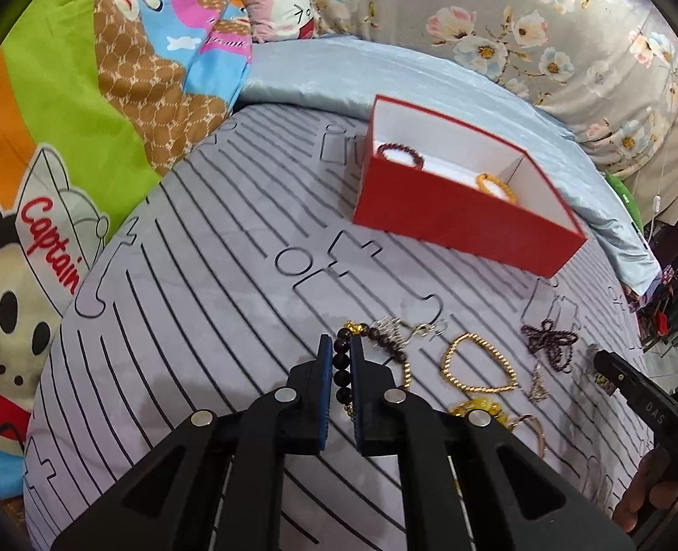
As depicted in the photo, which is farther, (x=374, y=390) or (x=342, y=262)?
(x=342, y=262)

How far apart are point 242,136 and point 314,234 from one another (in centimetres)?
18.0

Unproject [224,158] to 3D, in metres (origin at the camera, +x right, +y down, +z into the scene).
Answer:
(-0.120, -0.122, 0.250)

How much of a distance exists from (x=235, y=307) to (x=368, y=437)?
0.12 meters

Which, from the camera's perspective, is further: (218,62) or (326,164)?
(218,62)

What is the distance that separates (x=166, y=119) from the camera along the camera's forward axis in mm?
273

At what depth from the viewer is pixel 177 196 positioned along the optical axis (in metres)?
0.20

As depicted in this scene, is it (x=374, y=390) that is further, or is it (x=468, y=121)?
(x=468, y=121)

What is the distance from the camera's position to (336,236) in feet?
0.70

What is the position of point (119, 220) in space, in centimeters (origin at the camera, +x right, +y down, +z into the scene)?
(-19.5, -4.8, 18.1)

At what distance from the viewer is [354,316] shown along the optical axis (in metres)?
0.17

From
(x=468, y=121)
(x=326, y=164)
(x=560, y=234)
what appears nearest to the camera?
(x=560, y=234)

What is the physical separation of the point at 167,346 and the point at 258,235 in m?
0.10

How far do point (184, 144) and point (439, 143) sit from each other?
1.102 ft

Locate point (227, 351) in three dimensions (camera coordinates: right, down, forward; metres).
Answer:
(-0.065, 0.044, 0.145)

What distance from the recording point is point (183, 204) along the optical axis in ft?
0.66

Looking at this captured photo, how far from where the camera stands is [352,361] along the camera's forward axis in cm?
10.4

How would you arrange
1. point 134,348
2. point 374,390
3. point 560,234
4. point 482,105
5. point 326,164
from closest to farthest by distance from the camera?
point 374,390 → point 134,348 → point 560,234 → point 326,164 → point 482,105

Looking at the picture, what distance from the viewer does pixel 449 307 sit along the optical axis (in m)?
0.19

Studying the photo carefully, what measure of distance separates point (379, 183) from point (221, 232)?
0.402 feet

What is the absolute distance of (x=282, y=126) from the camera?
31.1cm

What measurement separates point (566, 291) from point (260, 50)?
0.78 metres

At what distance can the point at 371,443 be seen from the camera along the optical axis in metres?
0.07
